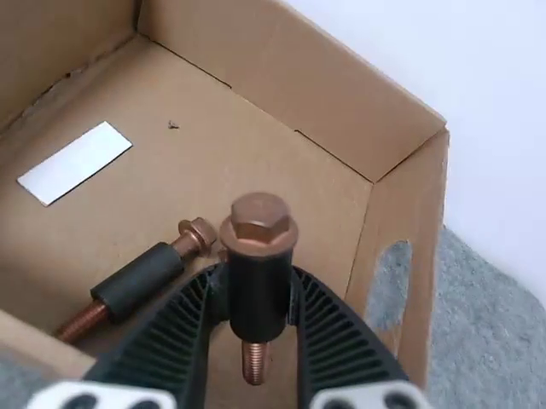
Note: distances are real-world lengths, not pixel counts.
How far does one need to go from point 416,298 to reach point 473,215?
15.0 centimetres

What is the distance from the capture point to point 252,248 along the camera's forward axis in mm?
105

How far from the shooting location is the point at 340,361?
87 mm

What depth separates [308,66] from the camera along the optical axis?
217 mm

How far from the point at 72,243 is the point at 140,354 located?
0.323 ft

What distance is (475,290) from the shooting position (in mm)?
266

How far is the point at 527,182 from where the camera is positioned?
247 millimetres

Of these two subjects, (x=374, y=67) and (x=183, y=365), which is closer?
(x=183, y=365)

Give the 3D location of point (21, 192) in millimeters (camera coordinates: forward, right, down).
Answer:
(162, -109, -5)

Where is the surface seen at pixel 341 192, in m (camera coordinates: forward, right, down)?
(0.245, 0.039, -0.008)

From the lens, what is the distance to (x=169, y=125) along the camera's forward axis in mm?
208

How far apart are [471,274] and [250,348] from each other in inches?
8.04

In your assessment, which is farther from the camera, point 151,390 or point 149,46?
point 149,46

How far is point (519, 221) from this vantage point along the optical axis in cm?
26.8

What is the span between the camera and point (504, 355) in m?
0.252

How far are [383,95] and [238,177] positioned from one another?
9.3 cm

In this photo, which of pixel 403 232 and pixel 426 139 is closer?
pixel 403 232
